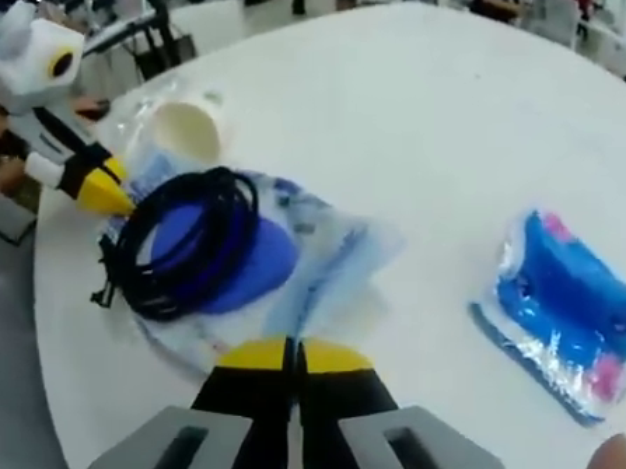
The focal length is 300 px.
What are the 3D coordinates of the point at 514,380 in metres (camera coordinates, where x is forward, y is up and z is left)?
(0.120, -0.082, -0.111)

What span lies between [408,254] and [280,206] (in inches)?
3.34

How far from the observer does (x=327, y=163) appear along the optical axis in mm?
245

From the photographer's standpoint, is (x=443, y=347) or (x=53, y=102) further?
(x=53, y=102)

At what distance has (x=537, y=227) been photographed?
133 mm

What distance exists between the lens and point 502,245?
0.174 m

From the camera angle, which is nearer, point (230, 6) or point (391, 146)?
point (391, 146)

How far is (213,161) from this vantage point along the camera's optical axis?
0.257 m

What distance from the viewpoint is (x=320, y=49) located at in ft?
1.491

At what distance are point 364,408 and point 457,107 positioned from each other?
1.066 feet

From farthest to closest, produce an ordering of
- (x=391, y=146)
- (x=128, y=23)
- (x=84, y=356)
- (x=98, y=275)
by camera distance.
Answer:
(x=128, y=23) > (x=391, y=146) > (x=98, y=275) > (x=84, y=356)

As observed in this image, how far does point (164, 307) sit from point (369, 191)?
0.533 feet

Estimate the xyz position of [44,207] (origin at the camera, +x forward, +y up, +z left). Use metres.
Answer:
(0.267, 0.025, 0.347)

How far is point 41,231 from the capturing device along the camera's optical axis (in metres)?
0.239

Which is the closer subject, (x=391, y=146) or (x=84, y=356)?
(x=84, y=356)

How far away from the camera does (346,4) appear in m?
2.688

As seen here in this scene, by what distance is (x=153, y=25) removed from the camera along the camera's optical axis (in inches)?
22.69

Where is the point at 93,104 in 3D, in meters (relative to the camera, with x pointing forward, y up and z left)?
(0.400, 0.234, 0.406)

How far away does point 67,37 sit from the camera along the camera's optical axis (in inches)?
5.05

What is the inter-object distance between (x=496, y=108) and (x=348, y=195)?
0.235m

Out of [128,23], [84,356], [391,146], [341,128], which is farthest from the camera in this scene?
[128,23]

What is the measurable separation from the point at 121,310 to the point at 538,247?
267mm

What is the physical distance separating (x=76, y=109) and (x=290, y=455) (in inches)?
23.36
